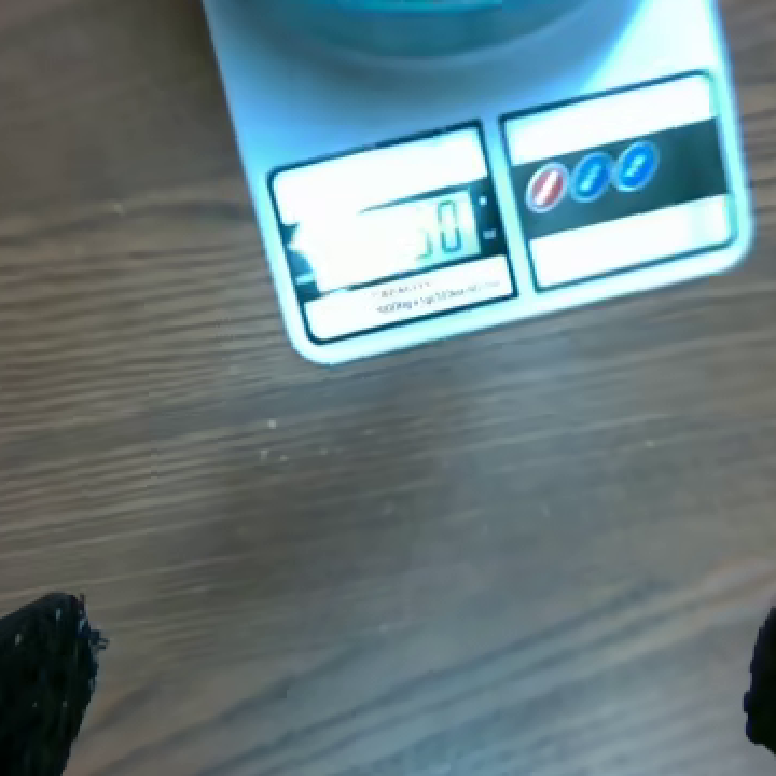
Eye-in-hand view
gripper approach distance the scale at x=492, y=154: 6.1 inches
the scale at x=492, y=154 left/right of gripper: right
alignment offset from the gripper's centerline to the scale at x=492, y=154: 0.7 inches to the right; 1.7 inches up
